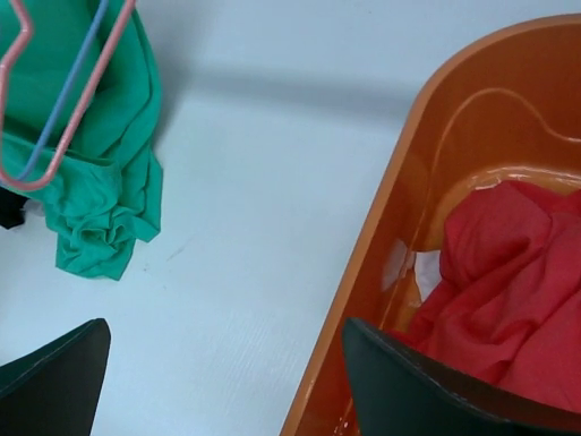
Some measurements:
Query: How big is the gap between the gripper tips and the red fabric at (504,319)? Reply in plain English.
Result: 16.7 cm away.
Query: How big is the gap between the gripper tips and the green cloth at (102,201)? Reply in plain English.
Result: 42.4 cm away.
Query: How big is the gap between the gripper tips and the orange basket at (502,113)? Reply in plain English.
Result: 30.4 cm away.
